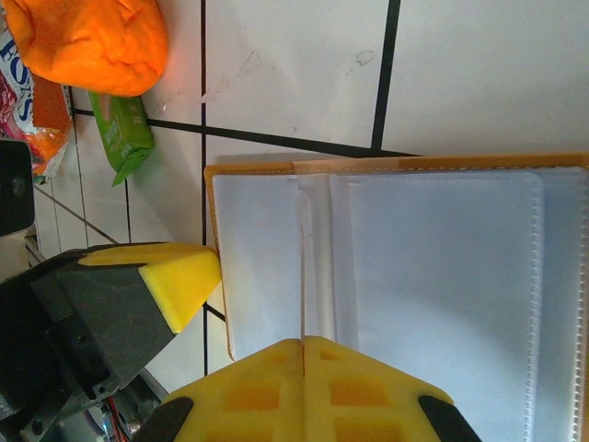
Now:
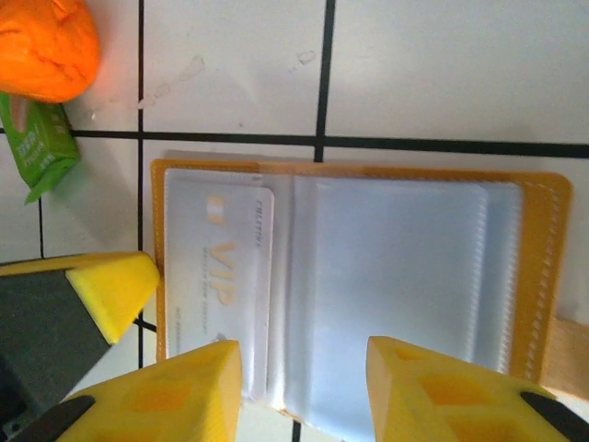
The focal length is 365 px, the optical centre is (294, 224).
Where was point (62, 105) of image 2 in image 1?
[139, 96]
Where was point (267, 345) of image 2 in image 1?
hidden
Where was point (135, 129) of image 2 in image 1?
[199, 123]
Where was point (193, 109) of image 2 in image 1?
[250, 107]
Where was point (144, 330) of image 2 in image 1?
[209, 314]
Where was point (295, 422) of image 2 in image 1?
hidden
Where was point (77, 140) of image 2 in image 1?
[152, 129]
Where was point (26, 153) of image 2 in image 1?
[111, 140]
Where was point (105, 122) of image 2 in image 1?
[174, 114]
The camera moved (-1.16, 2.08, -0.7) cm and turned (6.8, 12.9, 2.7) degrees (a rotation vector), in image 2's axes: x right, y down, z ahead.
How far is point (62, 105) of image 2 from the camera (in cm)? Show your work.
In image 1: (139, 96)
Lens distortion: small
With the camera's turn undone = (139, 96) rotated by (-6.8, -12.9, -2.7) degrees = (32, 139)
Parallax in y = 139 - 105 = 34 px
Pixels from centre = 139 - 224 = -85 px
Depth = (focal length * move down - pixels from centre * move ahead) / parallax = (365 * 2.08 - (-85) * (-0.7)) / 34 = (759.2 - 59.5) / 34 = 699.7 / 34 = 20.6 cm
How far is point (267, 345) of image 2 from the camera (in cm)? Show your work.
In image 1: hidden, so can't triangulate
Estimated depth: about 14.6 cm
